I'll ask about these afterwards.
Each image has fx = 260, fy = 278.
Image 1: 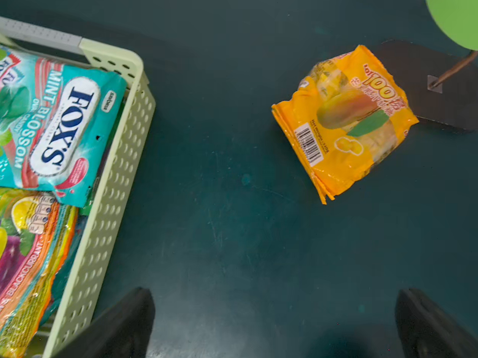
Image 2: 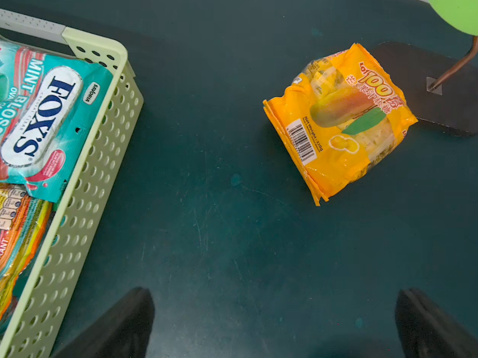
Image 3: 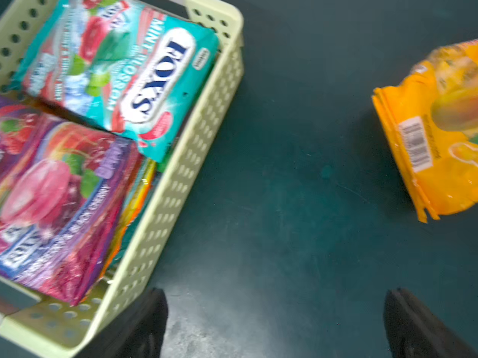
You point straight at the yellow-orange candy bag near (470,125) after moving 200mm right and 1mm up.
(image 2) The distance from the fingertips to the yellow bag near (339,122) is 256mm.
